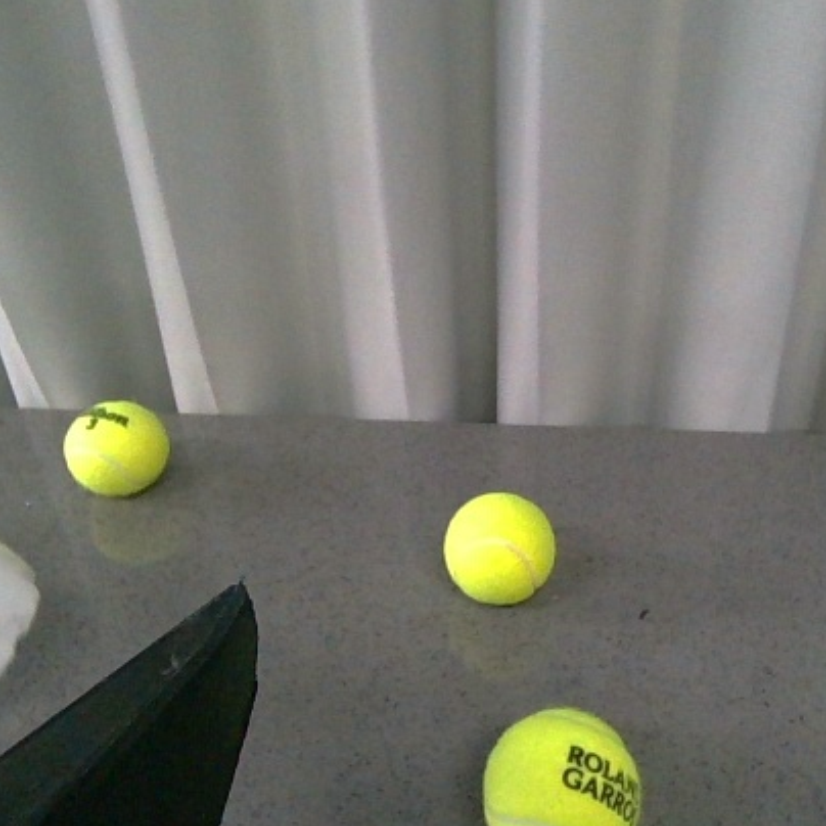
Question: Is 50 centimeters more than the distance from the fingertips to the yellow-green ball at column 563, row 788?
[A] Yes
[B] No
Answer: A

